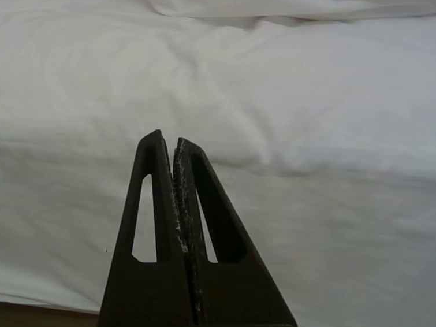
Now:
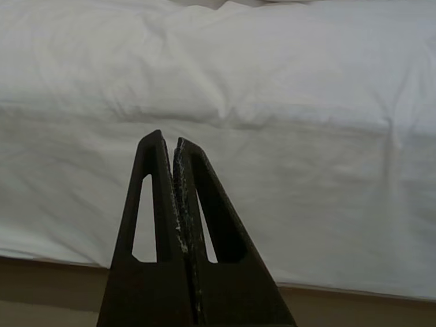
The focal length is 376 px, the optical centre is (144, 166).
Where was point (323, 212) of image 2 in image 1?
[375, 267]
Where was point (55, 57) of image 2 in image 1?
[68, 89]
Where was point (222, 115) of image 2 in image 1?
[264, 161]
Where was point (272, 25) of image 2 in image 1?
[317, 51]
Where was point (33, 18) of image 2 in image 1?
[41, 41]
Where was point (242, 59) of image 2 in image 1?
[286, 93]
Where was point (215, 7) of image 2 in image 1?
[247, 27]
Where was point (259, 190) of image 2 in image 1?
[302, 242]
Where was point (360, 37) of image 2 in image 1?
[420, 66]
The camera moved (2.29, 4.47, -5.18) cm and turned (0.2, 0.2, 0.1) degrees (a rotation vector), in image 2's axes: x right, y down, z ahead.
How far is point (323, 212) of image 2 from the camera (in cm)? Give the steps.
Same point in image 1: (375, 267)
Lens distortion: small
With the camera's turn undone = (375, 267) rotated by (-0.2, -0.2, -0.1) degrees = (374, 268)
Parallax in y = 268 − 212 = 56 px
Pixels from centre = 268 − 166 = 102 px
Depth = (focal length × move down − pixels from centre × move ahead) / parallax = (376 × 4.47 − 102 × (-5.18)) / 56 = (1680.72 − (-528.36)) / 56 = 2209.08 / 56 = 39.4 cm
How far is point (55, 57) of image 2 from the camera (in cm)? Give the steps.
Same point in image 1: (68, 89)
Lens distortion: small
With the camera's turn undone = (68, 89) rotated by (-0.2, -0.2, -0.1) degrees = (67, 90)
Parallax in y = 90 − 57 = 33 px
Pixels from centre = 90 − 166 = -76 px
Depth = (focal length × move down − pixels from centre × move ahead) / parallax = (376 × 4.47 − (-76) × (-5.18)) / 33 = (1680.72 − 393.68) / 33 = 1287.04 / 33 = 39.0 cm
